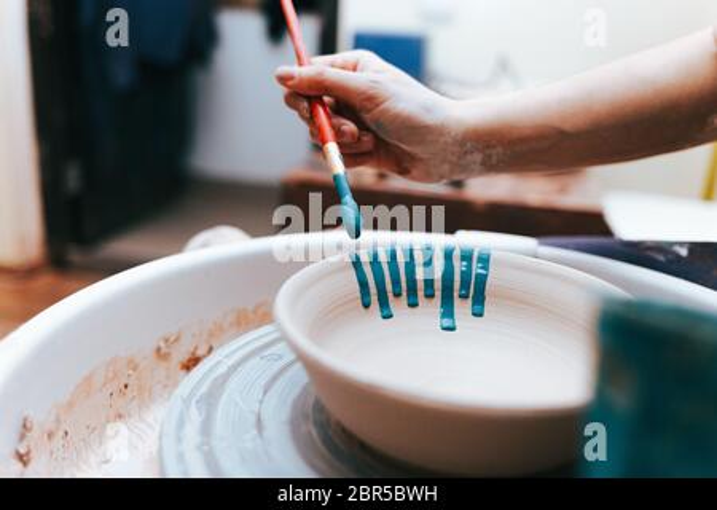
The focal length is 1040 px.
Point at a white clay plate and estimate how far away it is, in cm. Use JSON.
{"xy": [459, 370], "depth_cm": 67.6}
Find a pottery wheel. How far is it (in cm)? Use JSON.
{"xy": [260, 421], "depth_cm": 67.5}
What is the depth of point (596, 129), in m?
0.832
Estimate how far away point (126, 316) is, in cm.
73.5
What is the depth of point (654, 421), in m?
0.479
